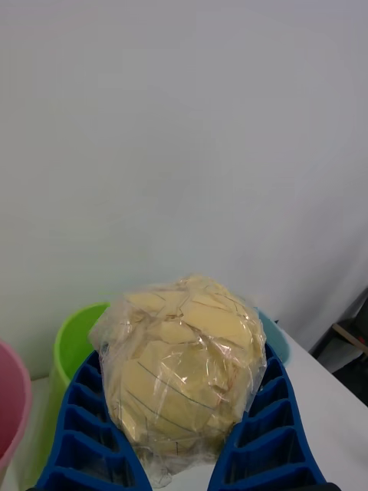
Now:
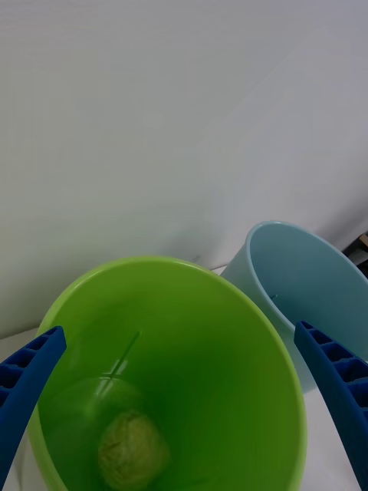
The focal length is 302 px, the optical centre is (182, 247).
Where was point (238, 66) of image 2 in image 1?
[176, 201]
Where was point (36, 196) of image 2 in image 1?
[59, 271]
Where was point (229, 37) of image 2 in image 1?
[168, 189]
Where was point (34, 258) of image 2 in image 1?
[50, 315]
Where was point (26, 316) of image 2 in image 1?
[36, 366]
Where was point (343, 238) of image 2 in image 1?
[313, 325]
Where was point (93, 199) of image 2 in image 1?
[92, 276]
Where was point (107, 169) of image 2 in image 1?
[102, 257]
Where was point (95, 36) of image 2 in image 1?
[99, 194]
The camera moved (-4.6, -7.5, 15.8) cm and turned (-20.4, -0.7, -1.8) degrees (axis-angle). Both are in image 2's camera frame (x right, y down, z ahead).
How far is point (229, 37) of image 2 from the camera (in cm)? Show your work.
Match in image 1: (168, 189)
Lens distortion: small
Corrected for the turn = (168, 189) rotated by (20.4, 0.7, 1.8) degrees = (174, 63)
Shift in x = 174 − 229 = -55 px
Pixels from centre = 174 − 182 = -8 px
Depth = (focal length × move right − pixels from centre × move ahead) ÷ shift = (302 × (-4.6) − (-8) × 15.8) ÷ (-55) = (-1389.2 − (-126.4)) ÷ (-55) = -1262.8 ÷ (-55) = 23.0 cm
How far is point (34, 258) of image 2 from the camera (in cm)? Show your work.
Match in image 1: (50, 315)
Lens distortion: small
Corrected for the turn = (50, 315) rotated by (20.4, 0.7, 1.8) degrees = (56, 202)
Shift in y = 202 − 258 = -56 px
Pixels from centre = 202 − 247 = -45 px
Depth = (focal length × move down − pixels from centre × move ahead) ÷ shift = (302 × (-7.5) − (-45) × 15.8) ÷ (-56) = (-2265 − (-711)) ÷ (-56) = -1554 ÷ (-56) = 27.8 cm
